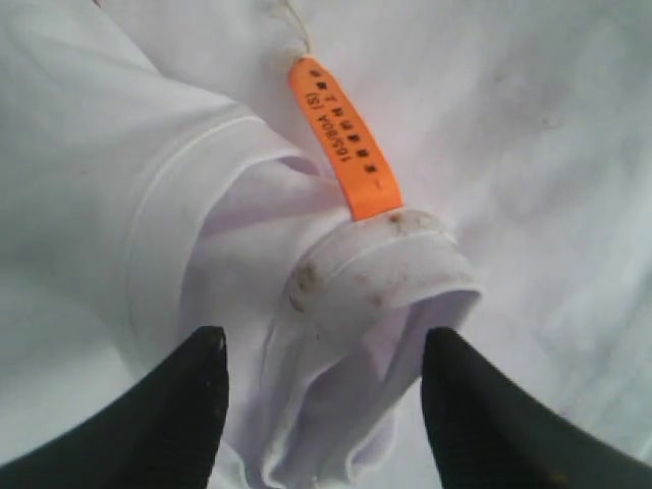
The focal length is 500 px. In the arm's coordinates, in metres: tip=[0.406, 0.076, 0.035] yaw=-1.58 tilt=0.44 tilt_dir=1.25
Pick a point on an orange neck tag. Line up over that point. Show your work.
Orange neck tag: pixel (342, 147)
Spot straight below the gripper: (381, 293)
Error right in the image ≈ -0.004 m
Error up in the image ≈ 0.049 m
Image right, in the arm's axes = (cos(yaw), sin(yaw)) = (cos(-1.58), sin(-1.58)) = (-0.009, -1.000)
Image up, in the arm's axes = (-sin(yaw), cos(yaw)) = (1.000, -0.009)
Move = error right × image right + error up × image up = -0.004 × (-0.009, -1.000) + 0.049 × (1.000, -0.009) = (0.049, 0.004) m
Target = tip + move = (0.406, 0.076) + (0.049, 0.004) = (0.455, 0.080) m
Length of the move = √(0.049² + 0.004²) = 0.049 m
Already lined up (within 0.02 m)? 0.049 ≥ 0.02, so no
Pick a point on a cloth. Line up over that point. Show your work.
Cloth: pixel (505, 109)
Spot straight below the gripper: (381, 293)
Error right in the image ≈ 0.031 m
Error up in the image ≈ 0.059 m
Image right, in the arm's axes = (cos(yaw), sin(yaw)) = (cos(-1.58), sin(-1.58)) = (-0.009, -1.000)
Image up, in the arm's axes = (-sin(yaw), cos(yaw)) = (1.000, -0.009)
Move = error right × image right + error up × image up = 0.031 × (-0.009, -1.000) + 0.059 × (1.000, -0.009) = (0.059, -0.032) m
Target = tip + move = (0.406, 0.076) + (0.059, -0.032) = (0.465, 0.044) m
Length of the move = √(0.059² + (-0.032)²) = 0.067 m
Already lined up (within 0.02 m)? 0.067 ≥ 0.02, so no
